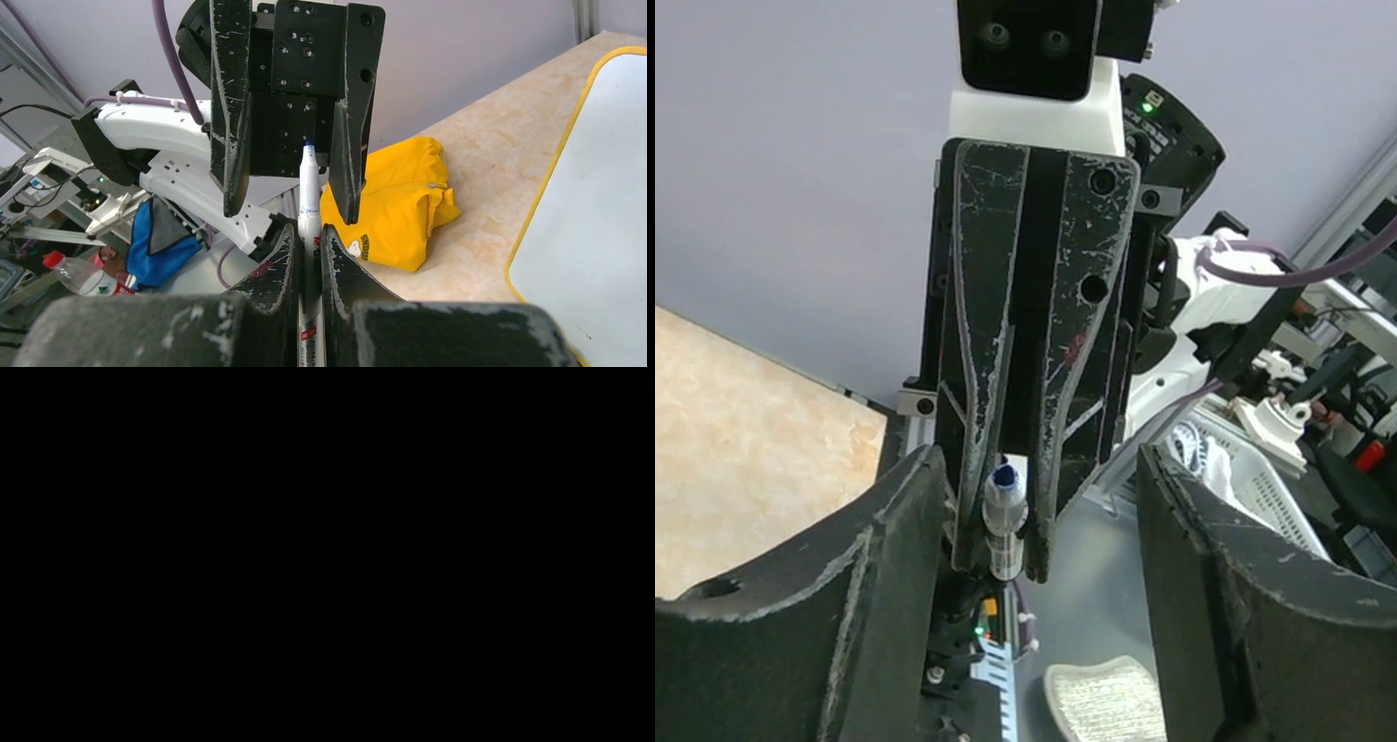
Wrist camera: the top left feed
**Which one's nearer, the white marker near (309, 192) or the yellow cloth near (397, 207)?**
the white marker

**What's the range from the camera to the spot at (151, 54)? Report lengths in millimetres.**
634 mm

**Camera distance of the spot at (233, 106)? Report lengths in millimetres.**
155 mm

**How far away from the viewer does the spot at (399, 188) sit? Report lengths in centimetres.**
55.6 cm

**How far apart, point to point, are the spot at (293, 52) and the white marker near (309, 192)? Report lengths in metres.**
0.098 m

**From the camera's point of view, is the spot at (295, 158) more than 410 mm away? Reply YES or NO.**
NO

